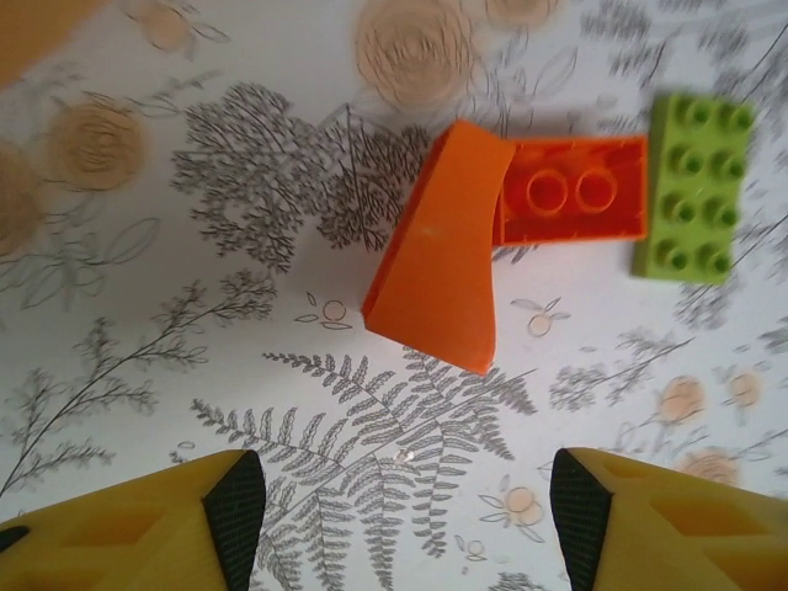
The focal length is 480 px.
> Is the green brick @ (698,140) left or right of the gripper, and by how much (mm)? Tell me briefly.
Approximately 100 mm to the right.
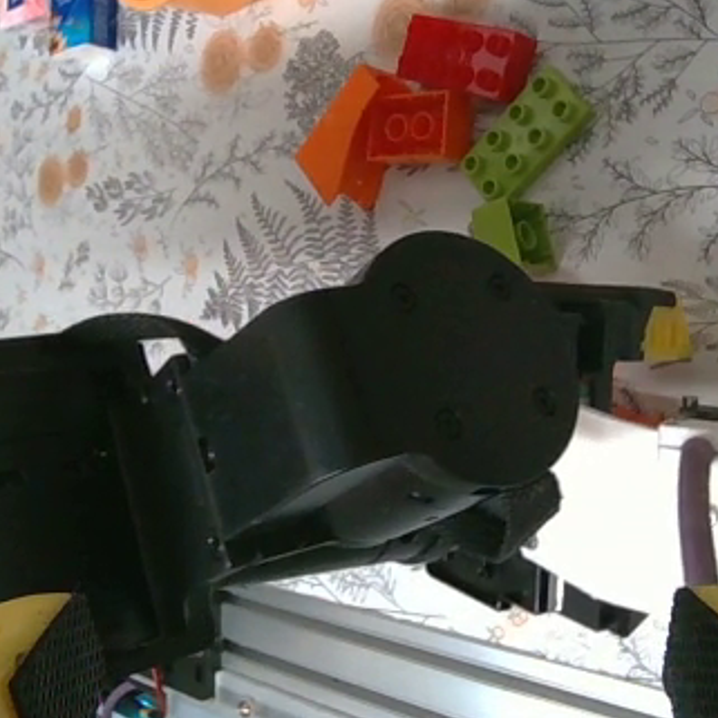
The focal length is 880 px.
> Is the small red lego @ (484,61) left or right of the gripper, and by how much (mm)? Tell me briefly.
Approximately 52 mm to the right.
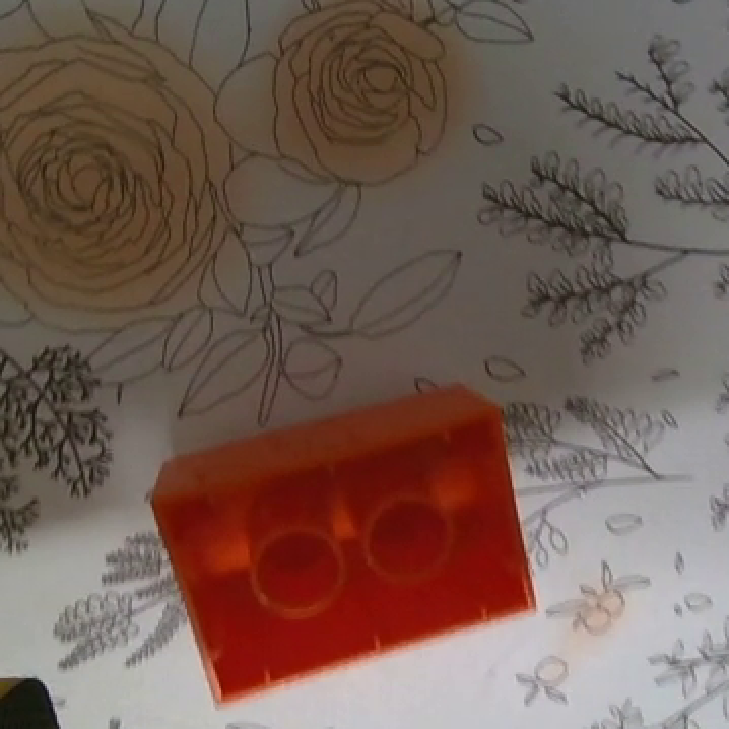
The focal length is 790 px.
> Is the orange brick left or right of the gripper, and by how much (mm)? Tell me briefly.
Approximately 10 mm to the left.
